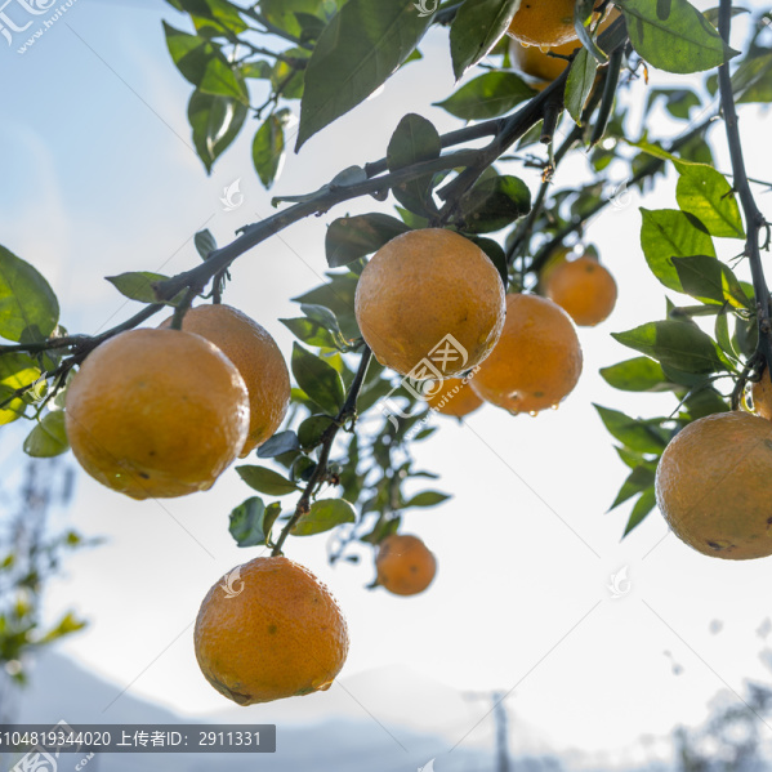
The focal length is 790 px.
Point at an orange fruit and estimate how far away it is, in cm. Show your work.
Location: (156, 414)
Opposite edges: (66, 419), (248, 407)
Span in pixels = sqrt((248 - 66)^2 + (419 - 407)^2) = 182 px
Actual span: about 7.0 cm
Distance = focal length * actual span / span in pixels = 790 * 7.0 / 182 = 30.4 cm
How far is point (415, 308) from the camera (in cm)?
35.0
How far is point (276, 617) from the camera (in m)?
0.383
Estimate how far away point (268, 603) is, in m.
0.385
